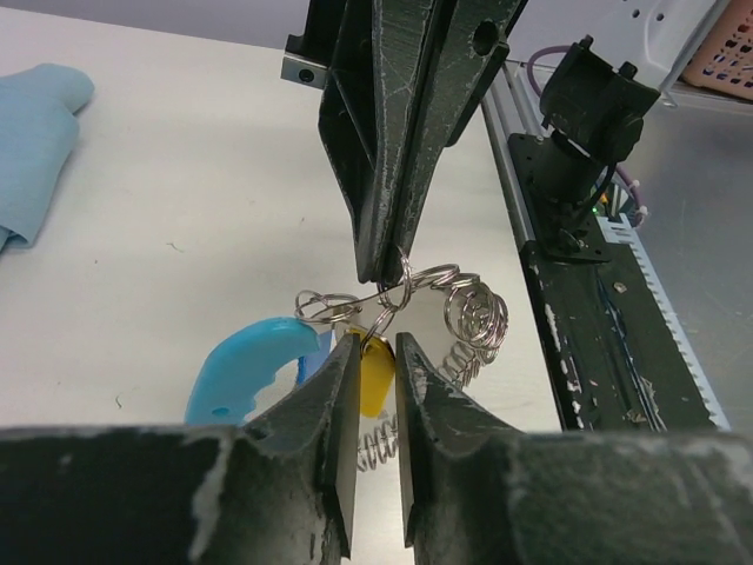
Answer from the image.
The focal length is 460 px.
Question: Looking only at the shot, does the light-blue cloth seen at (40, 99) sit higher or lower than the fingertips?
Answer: The light-blue cloth seen at (40, 99) is higher in the shot.

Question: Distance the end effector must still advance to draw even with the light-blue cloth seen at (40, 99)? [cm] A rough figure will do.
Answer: Approx. 29 cm.

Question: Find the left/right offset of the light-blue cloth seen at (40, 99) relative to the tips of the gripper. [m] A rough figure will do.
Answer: About 0.29 m to the left, I think.

